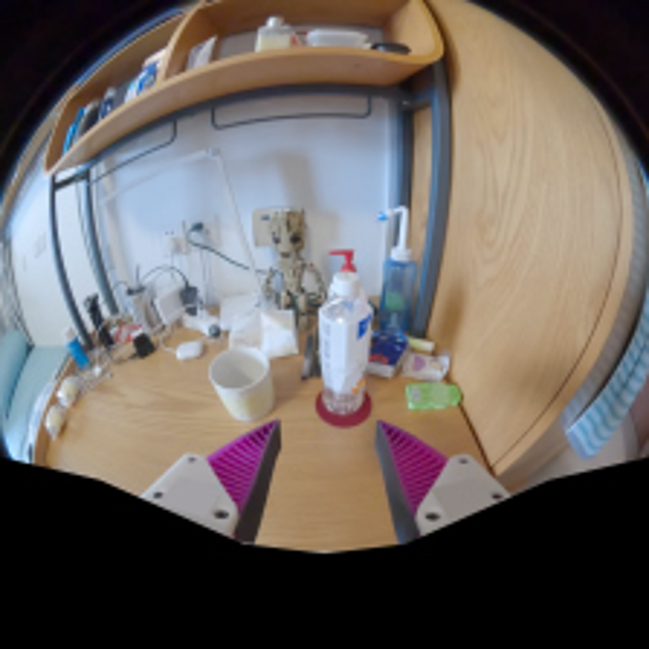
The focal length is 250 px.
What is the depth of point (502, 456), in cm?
23.3
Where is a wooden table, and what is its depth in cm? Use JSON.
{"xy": [131, 436], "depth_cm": 29.6}
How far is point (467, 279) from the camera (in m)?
0.331
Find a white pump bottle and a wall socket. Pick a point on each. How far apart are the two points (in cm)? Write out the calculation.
White pump bottle: at (343, 340), depth ~ 28.3 cm
Wall socket: at (262, 233), depth ~ 50.9 cm
Offset across the image ~ 26.4 cm
Depth offset = 50.9 - 28.3 = 22.6 cm
Total distance = sqrt(offset across the image**2 + depth offset**2) = sqrt(26.4**2 + 22.6**2) = 34.8 cm
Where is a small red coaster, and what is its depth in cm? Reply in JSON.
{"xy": [343, 421], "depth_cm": 34.8}
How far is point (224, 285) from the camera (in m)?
0.618
